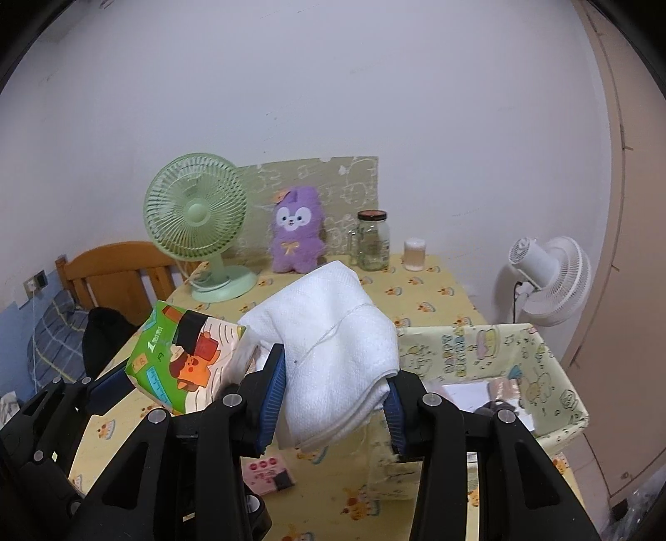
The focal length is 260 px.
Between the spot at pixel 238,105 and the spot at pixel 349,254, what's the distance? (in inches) 21.5 in.
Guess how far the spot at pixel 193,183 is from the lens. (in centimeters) 39.8 cm.
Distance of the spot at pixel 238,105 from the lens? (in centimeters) 54.2 cm.
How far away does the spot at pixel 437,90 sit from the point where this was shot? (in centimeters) 50.8 cm.
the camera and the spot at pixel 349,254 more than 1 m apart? No.
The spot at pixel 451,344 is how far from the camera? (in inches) 10.0 in.
